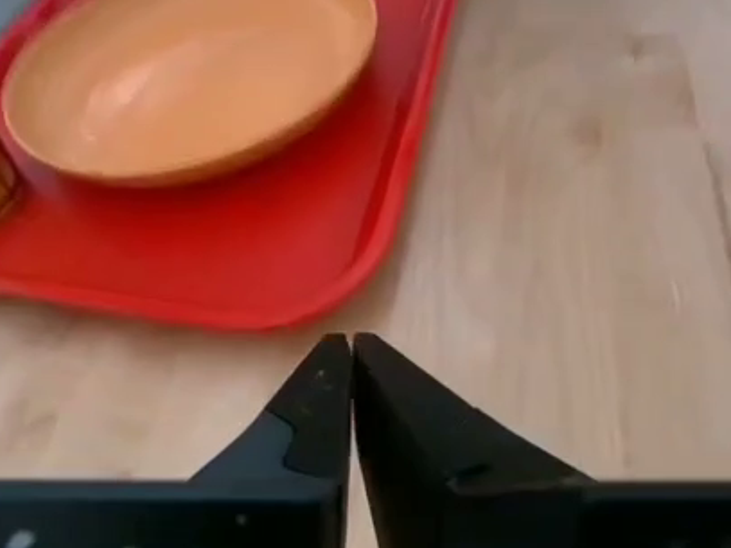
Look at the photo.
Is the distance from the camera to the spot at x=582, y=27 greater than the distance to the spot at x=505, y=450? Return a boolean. true
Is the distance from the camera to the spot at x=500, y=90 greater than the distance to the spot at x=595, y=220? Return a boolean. true
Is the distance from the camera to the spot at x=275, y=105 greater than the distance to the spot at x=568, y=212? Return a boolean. true
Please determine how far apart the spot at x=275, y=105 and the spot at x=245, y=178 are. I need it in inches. approx. 2.6 inches
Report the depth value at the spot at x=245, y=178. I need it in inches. approx. 13.3 inches
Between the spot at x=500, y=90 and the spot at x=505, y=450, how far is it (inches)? approx. 13.0 inches
